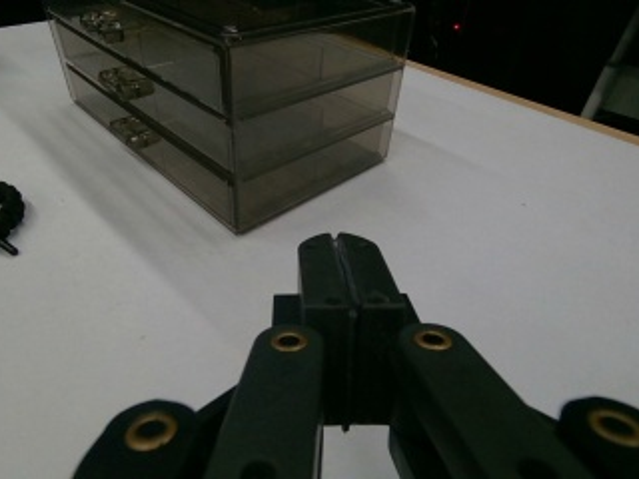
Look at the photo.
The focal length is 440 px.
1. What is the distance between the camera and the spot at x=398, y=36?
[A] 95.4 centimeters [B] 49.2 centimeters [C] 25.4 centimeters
[C]
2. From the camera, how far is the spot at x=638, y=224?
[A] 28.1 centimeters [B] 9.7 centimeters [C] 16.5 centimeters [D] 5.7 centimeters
[A]
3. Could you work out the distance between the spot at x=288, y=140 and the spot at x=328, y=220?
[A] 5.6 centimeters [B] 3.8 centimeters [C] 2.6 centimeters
[A]
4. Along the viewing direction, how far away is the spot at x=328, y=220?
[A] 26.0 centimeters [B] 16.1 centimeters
[A]
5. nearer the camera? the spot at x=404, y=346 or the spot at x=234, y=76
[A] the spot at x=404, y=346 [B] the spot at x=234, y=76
[A]
